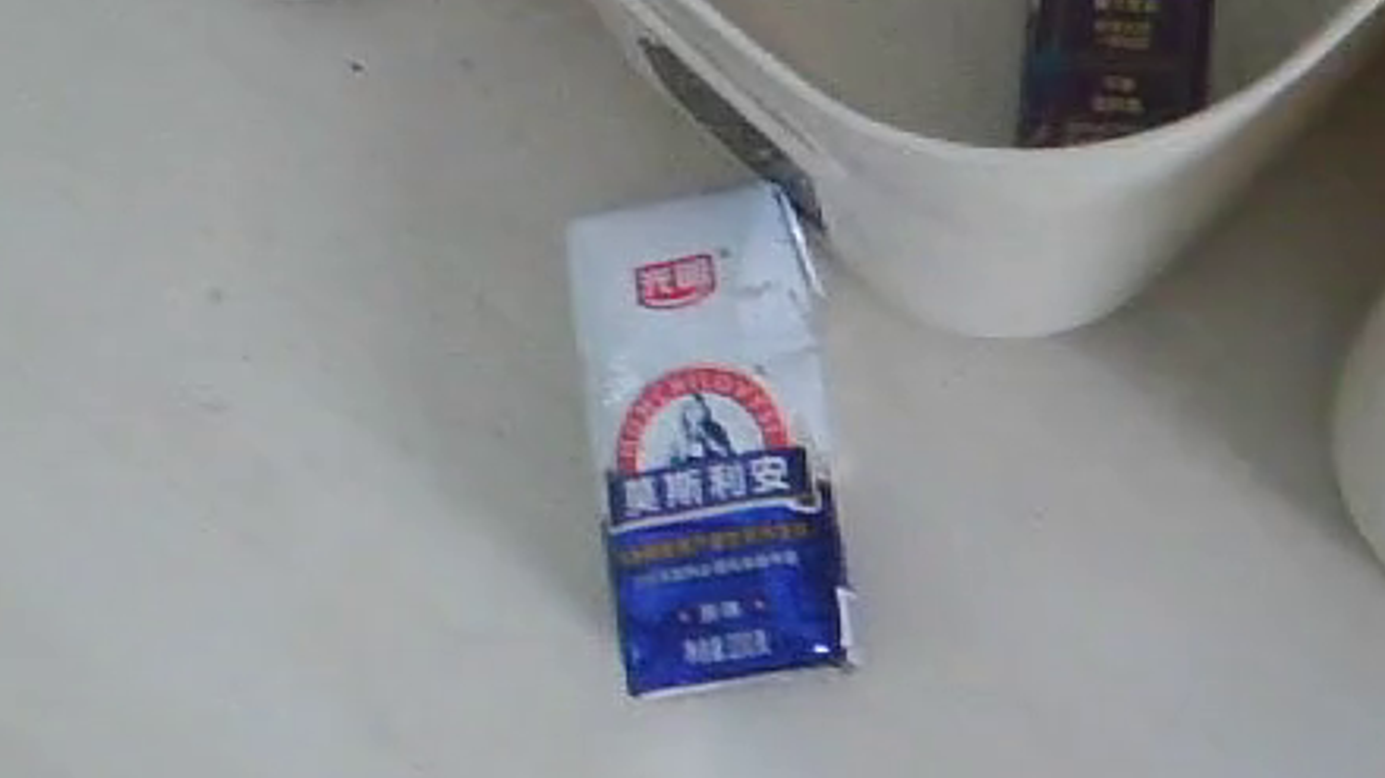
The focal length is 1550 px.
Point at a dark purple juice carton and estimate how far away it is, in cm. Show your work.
Location: (1122, 20)
Opposite edges: (1028, 33), (1211, 42)
Apparent size = √((1211 - 1028)² + (42 - 33)²) = 183 px
Physical size ≈ 3.6 cm
Depth = focal length × physical size / apparent size = 1550 × 3.6 / 183 = 30.5 cm
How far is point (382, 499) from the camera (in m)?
0.379
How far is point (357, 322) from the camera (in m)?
0.384
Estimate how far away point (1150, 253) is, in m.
0.292
